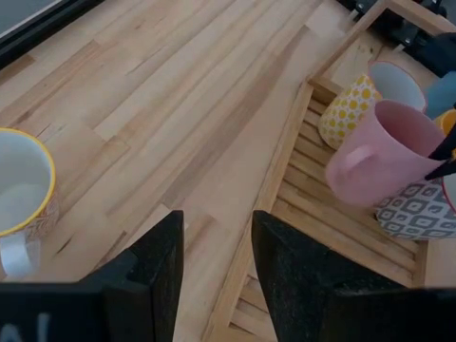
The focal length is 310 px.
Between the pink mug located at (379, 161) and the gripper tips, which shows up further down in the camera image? the gripper tips
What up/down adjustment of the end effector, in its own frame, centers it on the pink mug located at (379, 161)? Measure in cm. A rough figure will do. down: 4 cm
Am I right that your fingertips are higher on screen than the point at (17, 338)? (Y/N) Y
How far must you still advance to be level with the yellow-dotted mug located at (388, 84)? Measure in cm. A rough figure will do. 30 cm
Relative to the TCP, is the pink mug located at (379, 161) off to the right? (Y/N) Y
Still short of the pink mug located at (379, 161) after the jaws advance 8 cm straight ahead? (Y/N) Y
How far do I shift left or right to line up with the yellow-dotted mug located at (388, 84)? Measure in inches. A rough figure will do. right: 9 in
